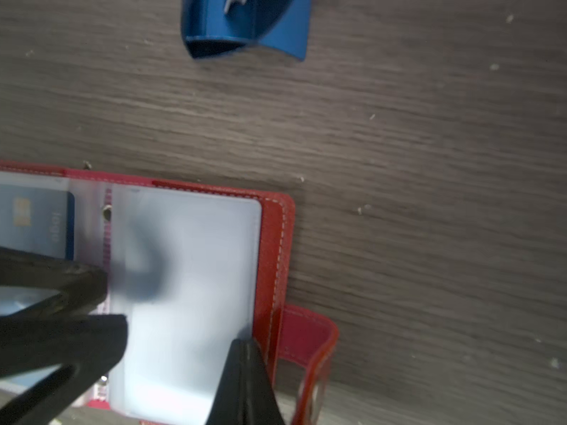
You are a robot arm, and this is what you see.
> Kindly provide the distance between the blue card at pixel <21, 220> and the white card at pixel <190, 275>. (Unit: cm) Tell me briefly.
The blue card at pixel <21, 220> and the white card at pixel <190, 275> are 7.2 cm apart.
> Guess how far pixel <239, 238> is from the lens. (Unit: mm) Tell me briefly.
From where the picture was taken, pixel <239, 238> is about 84 mm away.
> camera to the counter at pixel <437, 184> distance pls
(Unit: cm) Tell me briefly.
The counter at pixel <437, 184> appears at a camera distance of 9.3 cm.
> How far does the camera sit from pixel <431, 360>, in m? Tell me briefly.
In this image, the depth of pixel <431, 360> is roughly 0.098 m.
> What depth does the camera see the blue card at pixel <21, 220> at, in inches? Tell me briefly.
The camera is separated from the blue card at pixel <21, 220> by 3.2 in.
